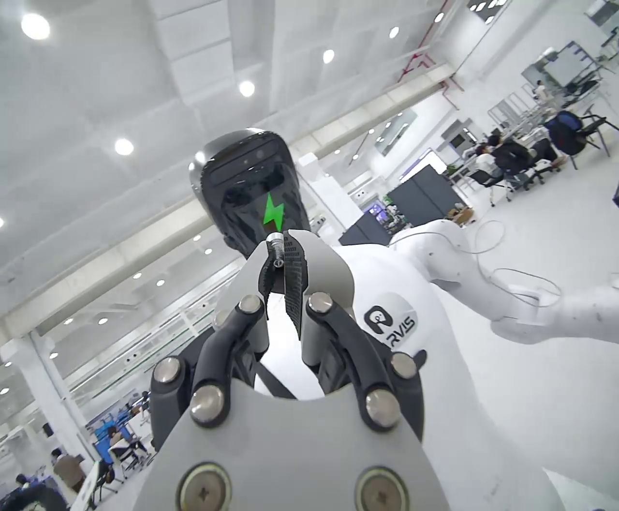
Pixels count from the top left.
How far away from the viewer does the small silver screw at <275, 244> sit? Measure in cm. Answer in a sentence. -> The camera is 13 cm from the small silver screw at <275, 244>.
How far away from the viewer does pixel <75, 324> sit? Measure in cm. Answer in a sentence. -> The camera is 437 cm from pixel <75, 324>.
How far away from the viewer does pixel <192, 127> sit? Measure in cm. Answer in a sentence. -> The camera is 341 cm from pixel <192, 127>.
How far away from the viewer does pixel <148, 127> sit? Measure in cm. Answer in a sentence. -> The camera is 301 cm from pixel <148, 127>.
